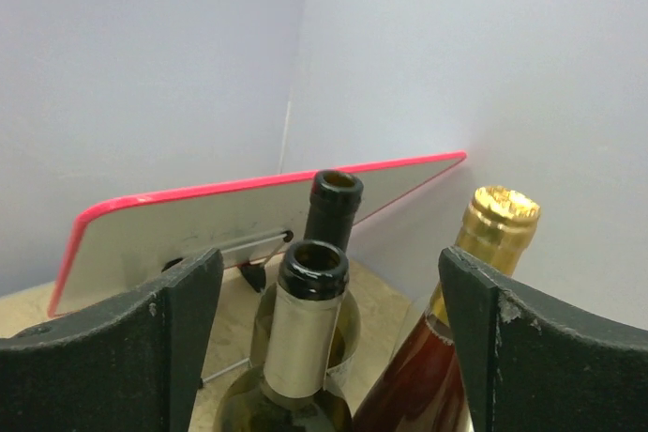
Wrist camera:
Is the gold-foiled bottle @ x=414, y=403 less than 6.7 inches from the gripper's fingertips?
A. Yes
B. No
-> A.
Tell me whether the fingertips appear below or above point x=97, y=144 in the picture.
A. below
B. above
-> A.
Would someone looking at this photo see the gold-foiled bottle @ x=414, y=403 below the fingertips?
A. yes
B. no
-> A.
